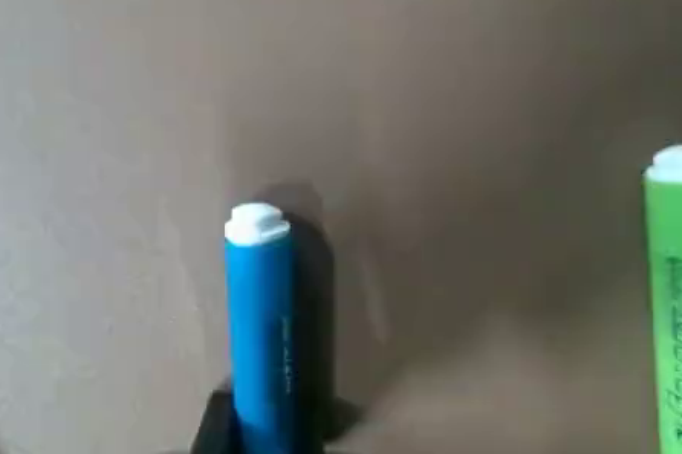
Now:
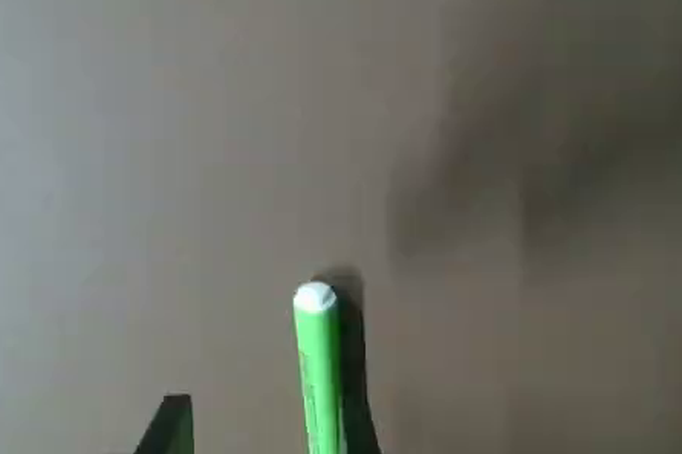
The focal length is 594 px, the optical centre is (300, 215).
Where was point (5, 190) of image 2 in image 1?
[181, 72]
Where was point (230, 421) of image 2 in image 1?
[536, 403]
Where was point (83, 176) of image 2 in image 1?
[308, 26]
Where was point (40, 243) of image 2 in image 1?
[240, 157]
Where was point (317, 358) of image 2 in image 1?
out of view
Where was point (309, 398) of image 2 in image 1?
[676, 336]
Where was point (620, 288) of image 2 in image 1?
out of view
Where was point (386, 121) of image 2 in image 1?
out of view
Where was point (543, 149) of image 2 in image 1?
out of view
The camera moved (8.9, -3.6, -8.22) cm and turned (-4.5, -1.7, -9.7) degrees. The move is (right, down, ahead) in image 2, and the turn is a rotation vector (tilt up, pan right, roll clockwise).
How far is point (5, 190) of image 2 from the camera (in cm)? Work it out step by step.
Match in image 1: (181, 72)
Lens distortion: small
Without the rotation = (181, 72) rotated by (4.5, 1.7, 9.7) degrees = (227, 6)
Shift in x = 227 - 5 = 222 px
Pixels from centre = 227 - 300 = -73 px
Depth = (focal length * move right - pixels from centre * move ahead) / shift = (594 * 8.9 - (-73) * (-8.22)) / 222 = (5286.6 - 600.06) / 222 = 4686.54 / 222 = 21.1 cm
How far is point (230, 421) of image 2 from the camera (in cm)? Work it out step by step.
Match in image 1: (536, 403)
Lens distortion: small
Without the rotation = (536, 403) rotated by (4.5, 1.7, 9.7) degrees = (520, 393)
Shift in x = 520 - 230 = 290 px
Pixels from centre = 520 - 300 = 220 px
Depth = (focal length * move right - pixels from centre * move ahead) / shift = (594 * 8.9 - 220 * (-8.22)) / 290 = (5286.6 - (-1808.4)) / 290 = 7095 / 290 = 24.5 cm
